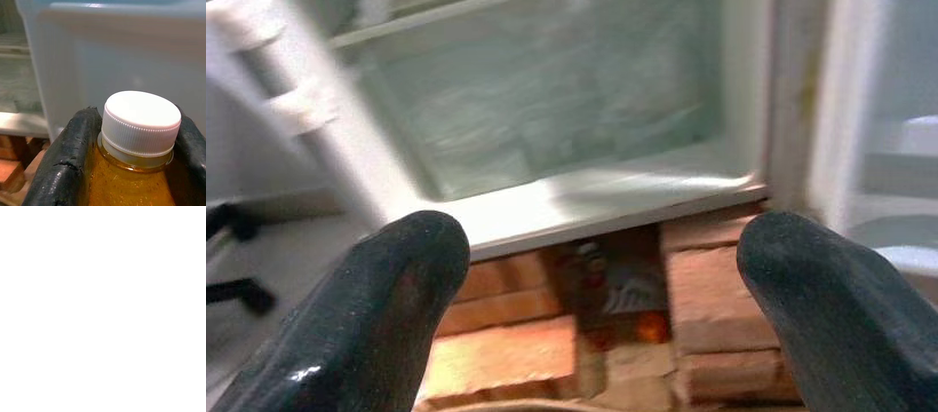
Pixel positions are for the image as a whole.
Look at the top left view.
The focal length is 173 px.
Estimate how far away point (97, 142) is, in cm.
7.3
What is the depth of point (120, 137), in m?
0.061
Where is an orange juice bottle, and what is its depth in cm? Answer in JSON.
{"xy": [141, 122], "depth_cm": 5.8}
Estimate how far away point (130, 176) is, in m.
0.065
